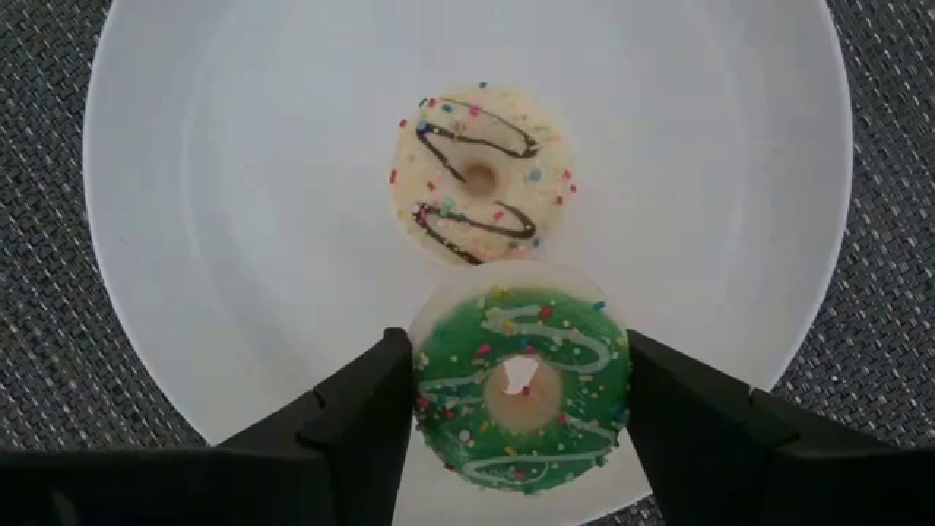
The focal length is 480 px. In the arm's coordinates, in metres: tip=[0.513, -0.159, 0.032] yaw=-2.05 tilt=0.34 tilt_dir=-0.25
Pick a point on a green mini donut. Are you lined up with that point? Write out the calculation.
Green mini donut: pixel (523, 439)
Where the gripper would land: (517, 347)
Error right in the picture ≈ 0.001 m
Error up in the picture ≈ -0.014 m
Picture right, in the arm's axes = (cos(yaw), sin(yaw)) = (cos(-2.05), sin(-2.05)) = (-0.461, -0.887)
Picture up, in the arm's axes = (-sin(yaw), cos(yaw)) = (0.887, -0.461)
Move = error right * picture right + error up * picture up = 0.001 * (-0.461, -0.887) + (-0.014) * (0.887, -0.461) = (-0.013, 0.006) m
Target = tip + move = (0.513, -0.159) + (-0.013, 0.006) = (0.500, -0.153) m
Distance to move = sqrt((-0.013)^2 + 0.006^2) = 0.014 m
Lined up (within 0.02 m)? 0.014 < 0.02, so yes
